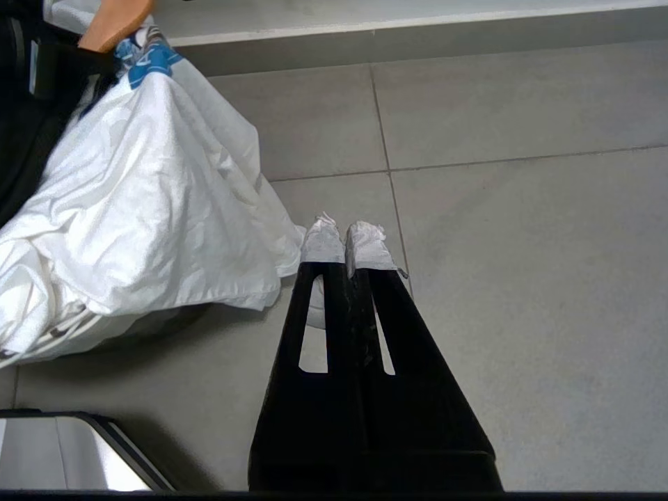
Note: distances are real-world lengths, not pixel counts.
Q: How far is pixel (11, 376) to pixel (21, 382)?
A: approximately 1.9 cm
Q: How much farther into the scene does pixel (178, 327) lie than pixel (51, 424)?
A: approximately 25.6 cm
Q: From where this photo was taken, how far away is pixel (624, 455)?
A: approximately 65.6 cm
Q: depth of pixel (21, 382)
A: approximately 65.7 cm
